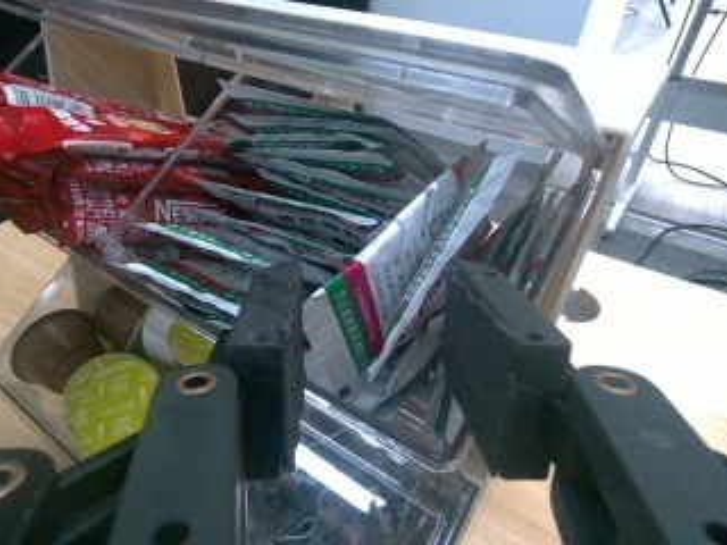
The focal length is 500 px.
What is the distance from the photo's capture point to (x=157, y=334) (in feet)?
0.92

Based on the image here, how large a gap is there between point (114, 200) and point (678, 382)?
40.1cm

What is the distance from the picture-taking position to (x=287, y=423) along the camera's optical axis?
0.245 ft

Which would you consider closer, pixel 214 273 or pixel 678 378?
pixel 214 273

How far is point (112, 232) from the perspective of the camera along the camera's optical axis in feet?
0.53

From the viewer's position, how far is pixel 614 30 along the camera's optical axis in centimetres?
199.9

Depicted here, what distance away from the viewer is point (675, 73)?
1562 mm

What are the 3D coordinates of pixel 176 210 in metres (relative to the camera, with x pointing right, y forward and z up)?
(-0.071, 0.182, 0.024)

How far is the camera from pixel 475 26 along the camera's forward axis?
1.65 m

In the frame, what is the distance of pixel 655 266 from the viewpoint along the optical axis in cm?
152.2

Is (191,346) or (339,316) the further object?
(191,346)

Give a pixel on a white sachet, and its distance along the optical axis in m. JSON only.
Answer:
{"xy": [387, 282], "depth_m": 0.161}

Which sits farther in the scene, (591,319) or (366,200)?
(591,319)

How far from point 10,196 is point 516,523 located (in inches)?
12.13

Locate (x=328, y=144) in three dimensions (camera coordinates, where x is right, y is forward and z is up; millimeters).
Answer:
(-12, 170, 44)

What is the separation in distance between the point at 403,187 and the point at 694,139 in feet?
7.90

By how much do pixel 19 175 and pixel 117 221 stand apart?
3.5 cm

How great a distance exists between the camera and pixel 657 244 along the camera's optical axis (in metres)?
1.61
